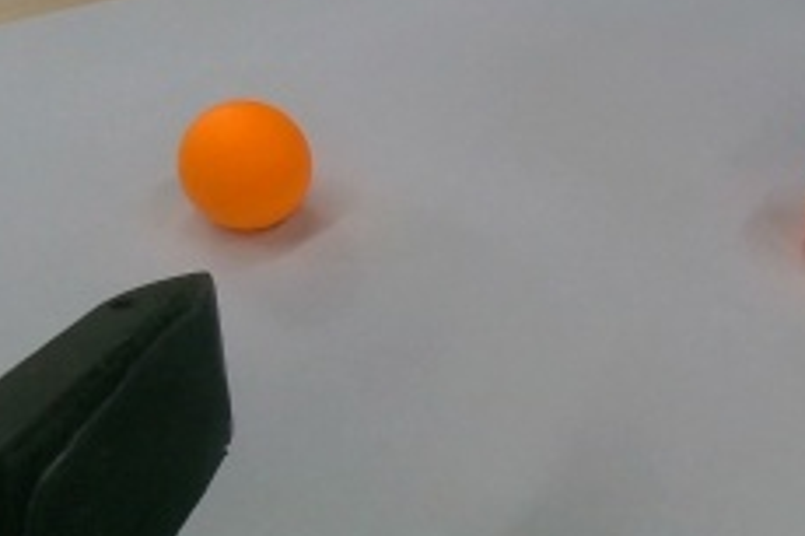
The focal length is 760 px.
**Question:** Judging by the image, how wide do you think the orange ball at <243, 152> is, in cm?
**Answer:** Approximately 3.7 cm.

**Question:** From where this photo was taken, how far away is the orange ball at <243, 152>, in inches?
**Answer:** I'd estimate 8.7 in.

